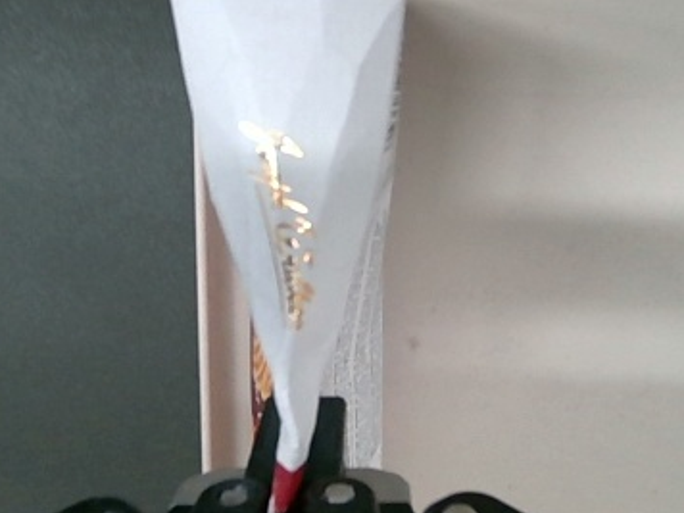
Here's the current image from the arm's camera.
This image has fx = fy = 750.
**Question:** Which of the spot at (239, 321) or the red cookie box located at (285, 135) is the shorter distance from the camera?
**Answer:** The red cookie box located at (285, 135) is the nearer one.

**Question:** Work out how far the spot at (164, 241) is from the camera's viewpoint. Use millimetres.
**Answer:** I'd estimate 250 millimetres.

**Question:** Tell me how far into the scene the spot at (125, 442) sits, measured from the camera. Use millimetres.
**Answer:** I'd say 263 millimetres.

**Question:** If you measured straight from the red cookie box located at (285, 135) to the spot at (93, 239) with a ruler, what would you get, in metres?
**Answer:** Around 0.150 metres, point to point.

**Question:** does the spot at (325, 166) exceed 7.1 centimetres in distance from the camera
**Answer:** Yes.

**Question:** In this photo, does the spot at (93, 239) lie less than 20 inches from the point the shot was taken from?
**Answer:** Yes.

